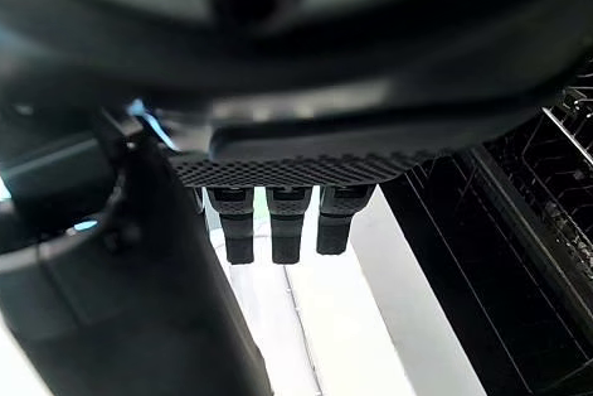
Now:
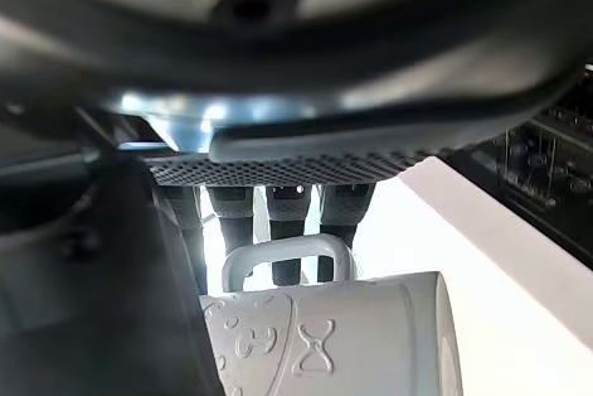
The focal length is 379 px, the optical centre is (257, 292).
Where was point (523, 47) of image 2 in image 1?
on the gripper
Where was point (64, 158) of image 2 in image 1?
moved
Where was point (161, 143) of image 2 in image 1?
on the gripper
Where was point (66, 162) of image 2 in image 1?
moved
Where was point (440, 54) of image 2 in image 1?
on the gripper
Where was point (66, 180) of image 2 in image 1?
on the gripper
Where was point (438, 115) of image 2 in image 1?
on the gripper
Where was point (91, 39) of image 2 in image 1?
on the gripper
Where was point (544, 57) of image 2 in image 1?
on the gripper
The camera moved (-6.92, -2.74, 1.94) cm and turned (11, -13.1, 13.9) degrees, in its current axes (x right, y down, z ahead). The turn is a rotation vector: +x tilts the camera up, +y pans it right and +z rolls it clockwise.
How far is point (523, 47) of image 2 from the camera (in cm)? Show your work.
Match in image 1: it moves with the camera, so can't triangulate
Depth ≈ 4.4 cm
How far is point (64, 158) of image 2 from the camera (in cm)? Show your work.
Match in image 1: it moved, so can't triangulate
Depth ≈ 4.8 cm
